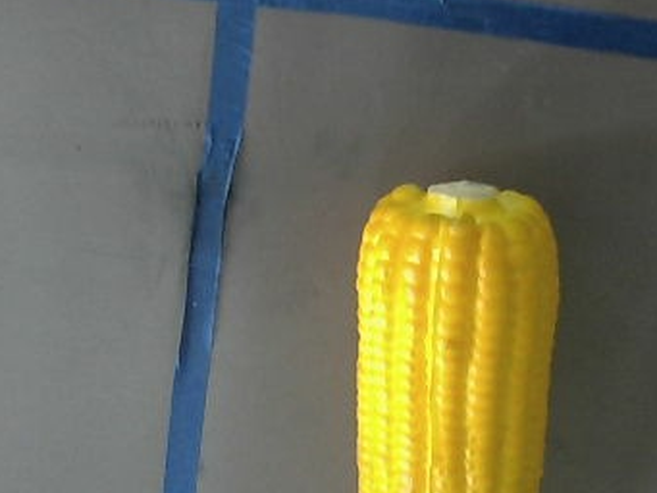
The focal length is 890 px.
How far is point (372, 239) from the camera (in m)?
0.223
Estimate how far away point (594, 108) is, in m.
0.238
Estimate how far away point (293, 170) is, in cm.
24.4
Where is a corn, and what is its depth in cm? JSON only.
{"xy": [457, 270], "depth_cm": 20.9}
